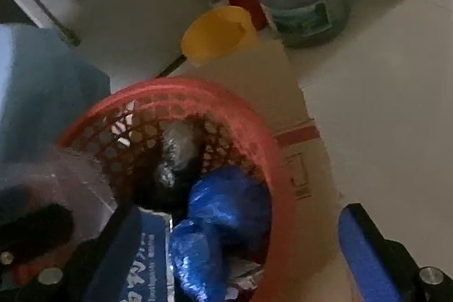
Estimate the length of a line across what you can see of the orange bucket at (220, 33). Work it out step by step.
Physical size ≈ 19.4 cm
Edges: (180, 47), (251, 20)
Apparent size = √((251 - 180)² + (47 - 20)²) = 76 px
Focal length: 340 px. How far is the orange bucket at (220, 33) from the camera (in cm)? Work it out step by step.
Distance = focal length · physical size / apparent size = 340 · 19.4 / 76 = 86.8 cm
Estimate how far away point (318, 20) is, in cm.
88.8
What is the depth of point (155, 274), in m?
0.22
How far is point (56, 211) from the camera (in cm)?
12.9
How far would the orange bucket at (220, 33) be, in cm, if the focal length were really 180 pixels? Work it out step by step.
Distance = focal length · physical size / apparent size = 180 · 19.4 / 76 = 45.9 cm
